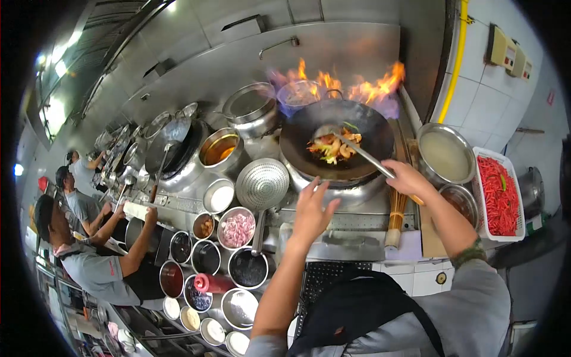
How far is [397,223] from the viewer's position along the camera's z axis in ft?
1.808

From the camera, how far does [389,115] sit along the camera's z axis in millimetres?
683

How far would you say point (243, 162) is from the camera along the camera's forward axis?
827mm

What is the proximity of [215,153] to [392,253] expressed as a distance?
894 millimetres

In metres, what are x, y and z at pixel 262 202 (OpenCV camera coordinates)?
(-0.146, 0.093, 0.767)

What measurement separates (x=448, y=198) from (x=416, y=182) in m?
0.285

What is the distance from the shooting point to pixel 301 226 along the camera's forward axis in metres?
0.381

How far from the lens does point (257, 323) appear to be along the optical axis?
0.282 m

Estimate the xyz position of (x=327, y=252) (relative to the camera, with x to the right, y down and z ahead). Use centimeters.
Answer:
(10.6, 25.5, 60.7)

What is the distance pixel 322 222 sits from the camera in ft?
1.303

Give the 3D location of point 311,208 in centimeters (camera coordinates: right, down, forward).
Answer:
(3.2, 6.0, 39.7)

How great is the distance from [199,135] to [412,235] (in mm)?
1220

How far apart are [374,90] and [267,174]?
0.634 m

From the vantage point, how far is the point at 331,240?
62.7cm

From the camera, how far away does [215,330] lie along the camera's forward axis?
1.703ft

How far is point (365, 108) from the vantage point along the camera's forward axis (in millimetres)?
739
